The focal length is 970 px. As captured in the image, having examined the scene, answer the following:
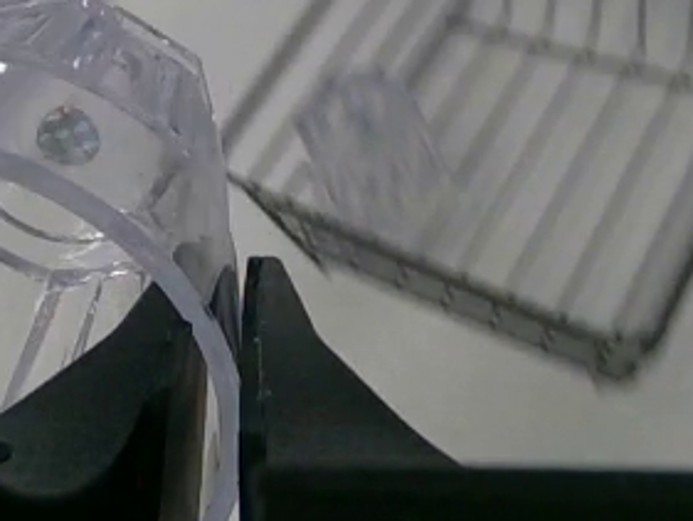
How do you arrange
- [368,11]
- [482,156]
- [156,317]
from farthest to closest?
[368,11] > [482,156] > [156,317]

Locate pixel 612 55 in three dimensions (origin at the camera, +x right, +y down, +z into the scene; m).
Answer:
(0.172, -0.133, 0.631)

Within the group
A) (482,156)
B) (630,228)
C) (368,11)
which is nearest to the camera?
(630,228)

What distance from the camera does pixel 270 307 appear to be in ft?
0.393

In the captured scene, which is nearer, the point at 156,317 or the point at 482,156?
the point at 156,317

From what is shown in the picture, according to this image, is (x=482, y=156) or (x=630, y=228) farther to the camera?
(x=482, y=156)

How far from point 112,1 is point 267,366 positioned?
2.478ft

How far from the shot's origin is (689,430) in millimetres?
505

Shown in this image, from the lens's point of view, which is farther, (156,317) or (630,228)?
(630,228)

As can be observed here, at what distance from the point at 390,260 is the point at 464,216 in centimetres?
5.3

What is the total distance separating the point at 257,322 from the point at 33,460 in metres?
0.045

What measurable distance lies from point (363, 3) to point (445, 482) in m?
0.710

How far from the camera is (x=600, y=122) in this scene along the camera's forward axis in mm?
606

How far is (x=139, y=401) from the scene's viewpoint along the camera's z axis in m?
0.089

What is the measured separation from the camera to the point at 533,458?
1.696ft

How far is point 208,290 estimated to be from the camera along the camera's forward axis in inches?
4.94

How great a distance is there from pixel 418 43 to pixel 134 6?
0.257 metres

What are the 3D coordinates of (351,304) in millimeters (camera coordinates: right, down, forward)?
(2, 26, 589)

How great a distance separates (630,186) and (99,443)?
53.7 cm

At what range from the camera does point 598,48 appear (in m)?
0.636

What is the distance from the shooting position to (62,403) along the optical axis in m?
0.088

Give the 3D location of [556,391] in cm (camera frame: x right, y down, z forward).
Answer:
(11.0, 6.8, 53.1)

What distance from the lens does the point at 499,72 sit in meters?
0.649
